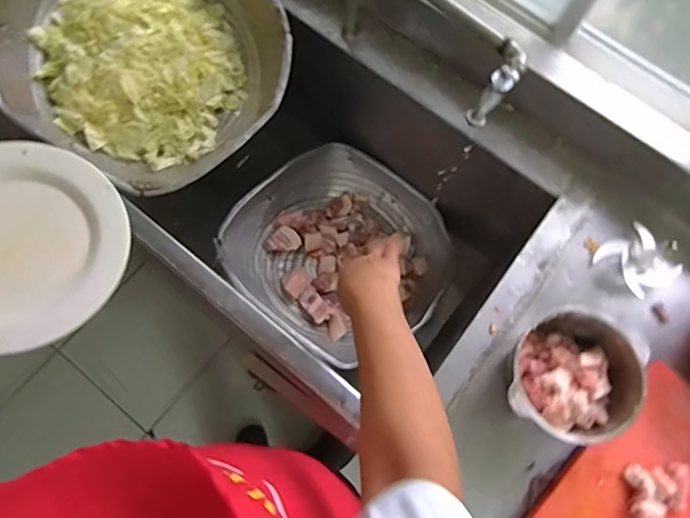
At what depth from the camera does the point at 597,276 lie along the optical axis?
0.800 meters

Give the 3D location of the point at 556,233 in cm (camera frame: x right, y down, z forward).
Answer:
(34.3, -4.1, 81.0)

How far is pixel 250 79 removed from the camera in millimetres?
1011

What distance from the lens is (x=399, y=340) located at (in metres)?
0.508

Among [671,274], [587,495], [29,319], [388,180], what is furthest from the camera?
[388,180]

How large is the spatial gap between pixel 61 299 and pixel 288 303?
614 mm

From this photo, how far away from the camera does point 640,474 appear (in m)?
0.677

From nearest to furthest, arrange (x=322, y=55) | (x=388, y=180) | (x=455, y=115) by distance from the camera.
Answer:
(x=455, y=115) → (x=322, y=55) → (x=388, y=180)

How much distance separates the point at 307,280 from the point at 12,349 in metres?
0.647

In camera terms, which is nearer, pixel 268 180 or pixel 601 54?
pixel 601 54

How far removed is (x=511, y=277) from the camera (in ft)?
2.598

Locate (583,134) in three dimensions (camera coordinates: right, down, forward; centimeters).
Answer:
(39.3, -20.5, 82.1)

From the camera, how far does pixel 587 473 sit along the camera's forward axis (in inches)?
26.99

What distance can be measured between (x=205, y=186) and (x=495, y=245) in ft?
2.327

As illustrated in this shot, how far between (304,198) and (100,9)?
21.52 inches

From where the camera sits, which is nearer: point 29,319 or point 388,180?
point 29,319

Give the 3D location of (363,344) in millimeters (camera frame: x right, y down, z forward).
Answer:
(20, 91, 533)

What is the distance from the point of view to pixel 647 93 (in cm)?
80.3

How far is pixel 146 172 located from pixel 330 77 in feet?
1.474

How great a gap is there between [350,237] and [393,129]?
0.266 meters

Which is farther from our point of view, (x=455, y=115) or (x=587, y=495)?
(x=455, y=115)

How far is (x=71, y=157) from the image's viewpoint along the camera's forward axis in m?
0.592

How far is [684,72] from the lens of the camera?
46.01 inches
